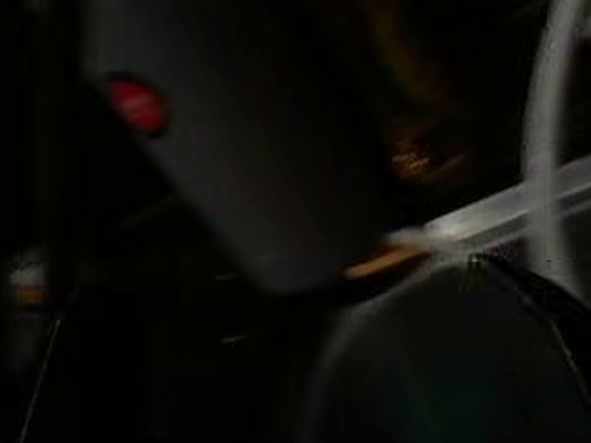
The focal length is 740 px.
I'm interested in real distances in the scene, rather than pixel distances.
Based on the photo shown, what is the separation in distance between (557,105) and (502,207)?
125mm

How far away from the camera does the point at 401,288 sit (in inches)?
18.25

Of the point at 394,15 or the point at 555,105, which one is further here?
the point at 394,15

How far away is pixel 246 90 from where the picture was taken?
0.41 m

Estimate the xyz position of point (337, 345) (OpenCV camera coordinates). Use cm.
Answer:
(2.5, 7.4, 45.5)

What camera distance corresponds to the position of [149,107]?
0.41 meters

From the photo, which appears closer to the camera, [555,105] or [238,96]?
[555,105]

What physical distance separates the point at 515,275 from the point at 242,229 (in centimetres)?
35.0

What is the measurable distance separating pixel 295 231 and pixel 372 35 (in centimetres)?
12.7

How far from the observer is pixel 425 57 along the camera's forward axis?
18.01 inches

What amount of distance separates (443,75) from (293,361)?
0.20 metres

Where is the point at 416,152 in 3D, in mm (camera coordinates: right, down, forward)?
(76, -45, 471)

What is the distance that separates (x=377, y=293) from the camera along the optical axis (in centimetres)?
47.1

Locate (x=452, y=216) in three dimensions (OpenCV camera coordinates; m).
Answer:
(0.095, -0.004, 0.455)

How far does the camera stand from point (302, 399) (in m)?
0.42

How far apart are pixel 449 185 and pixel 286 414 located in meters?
0.17

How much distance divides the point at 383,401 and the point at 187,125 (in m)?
0.20

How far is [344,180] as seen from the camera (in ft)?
1.47

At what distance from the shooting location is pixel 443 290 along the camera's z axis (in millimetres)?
448

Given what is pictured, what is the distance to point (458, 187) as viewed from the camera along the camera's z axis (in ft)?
1.53
